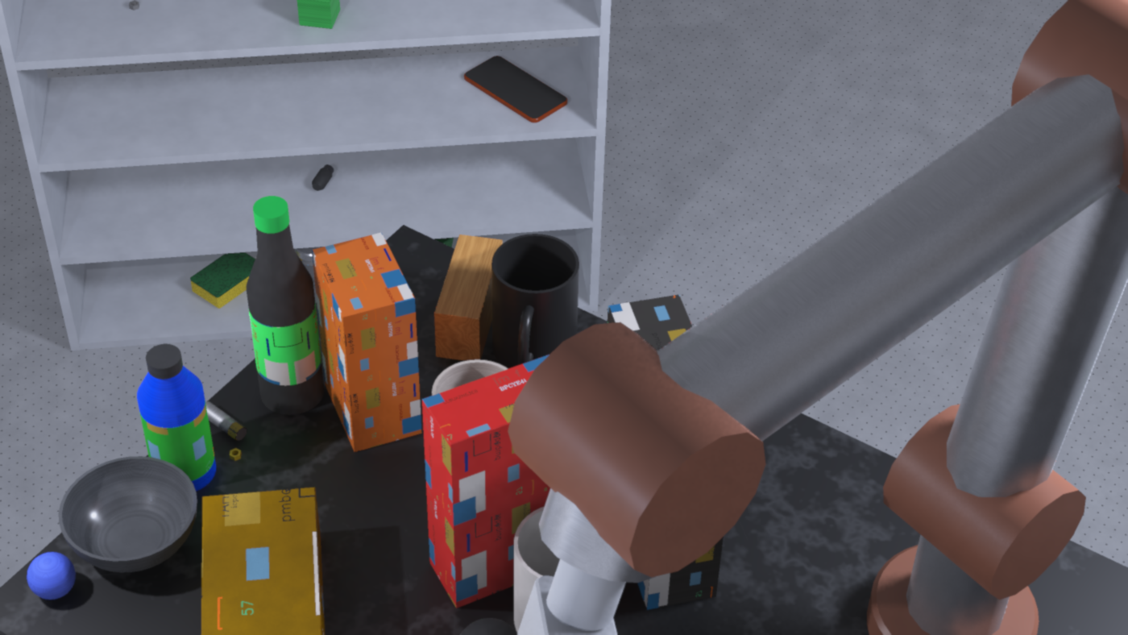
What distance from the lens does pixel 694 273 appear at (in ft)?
10.142

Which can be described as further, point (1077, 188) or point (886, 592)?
point (886, 592)

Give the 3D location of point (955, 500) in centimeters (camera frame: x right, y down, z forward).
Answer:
(30.0, 14.0, 144.4)

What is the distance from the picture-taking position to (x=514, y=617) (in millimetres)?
1595

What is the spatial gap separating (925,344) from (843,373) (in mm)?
1874

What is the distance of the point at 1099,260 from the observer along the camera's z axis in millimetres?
1283

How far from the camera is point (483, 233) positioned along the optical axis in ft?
9.439

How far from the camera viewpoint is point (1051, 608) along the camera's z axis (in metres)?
1.623

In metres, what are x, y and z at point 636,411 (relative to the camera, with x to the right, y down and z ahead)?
(0.042, 0.054, 1.091)

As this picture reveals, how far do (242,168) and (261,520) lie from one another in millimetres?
1446

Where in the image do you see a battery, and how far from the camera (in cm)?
(226, 422), 174.0 cm

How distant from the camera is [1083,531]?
2716 millimetres

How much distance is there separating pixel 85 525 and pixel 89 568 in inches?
1.57

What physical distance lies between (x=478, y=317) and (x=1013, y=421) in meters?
0.577

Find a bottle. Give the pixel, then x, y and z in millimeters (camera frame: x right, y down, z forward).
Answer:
(283,316), at (-250, -1, 1678)

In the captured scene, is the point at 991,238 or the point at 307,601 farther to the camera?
the point at 307,601

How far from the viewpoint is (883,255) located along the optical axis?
1.151 metres

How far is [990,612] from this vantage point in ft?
5.010

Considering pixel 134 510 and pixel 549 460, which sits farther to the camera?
pixel 134 510
